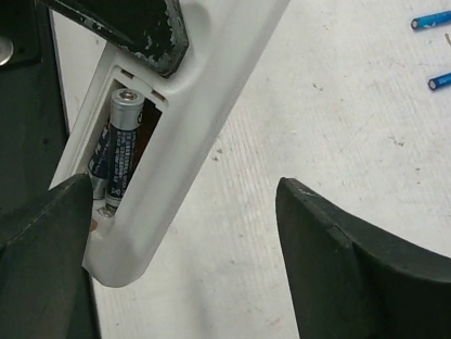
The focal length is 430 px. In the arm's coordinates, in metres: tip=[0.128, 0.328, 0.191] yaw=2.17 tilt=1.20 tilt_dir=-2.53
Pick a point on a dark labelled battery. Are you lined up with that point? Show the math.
Dark labelled battery: at (126, 101)
Going straight down, the gripper lands at: (182, 187)
Offset right in the image ≈ -0.016 m
Offset up in the image ≈ 0.019 m
Image right, in the arm's axes = (cos(yaw), sin(yaw)) = (cos(2.17), sin(2.17)) = (-0.564, 0.826)
Image up, in the arm's axes = (-sin(yaw), cos(yaw)) = (-0.826, -0.564)
Move = offset right · image right + offset up · image up = -0.016 · (-0.564, 0.826) + 0.019 · (-0.826, -0.564) = (-0.007, -0.024) m
New position = tip + move = (0.128, 0.328) + (-0.007, -0.024) = (0.121, 0.304) m
Distance to move = √((-0.007)² + (-0.024)²) = 0.025 m
Lined up (within 0.02 m)? 0.025 ≥ 0.02, so no
